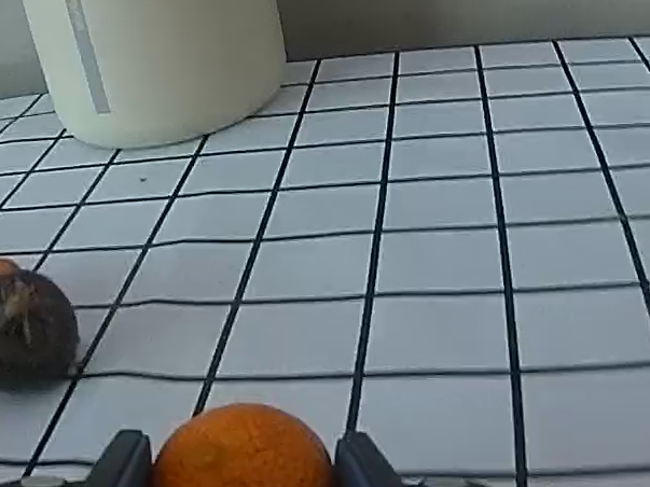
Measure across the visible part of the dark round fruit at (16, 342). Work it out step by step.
Physical span ≈ 3.6 cm
Endpoints: (3, 275), (25, 385)
Span in pixels = √((25 - 3)² + (385 - 275)²) = 112 px
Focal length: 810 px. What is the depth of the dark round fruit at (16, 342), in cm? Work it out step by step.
Depth = focal length × physical span / span in pixels = 810 × 3.6 / 112 = 26.0 cm
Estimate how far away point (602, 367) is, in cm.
21.8
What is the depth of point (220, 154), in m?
0.384
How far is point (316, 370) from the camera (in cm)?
24.4
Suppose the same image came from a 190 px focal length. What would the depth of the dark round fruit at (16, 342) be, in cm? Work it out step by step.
Depth = focal length × physical span / span in pixels = 190 × 3.6 / 112 = 6.1 cm
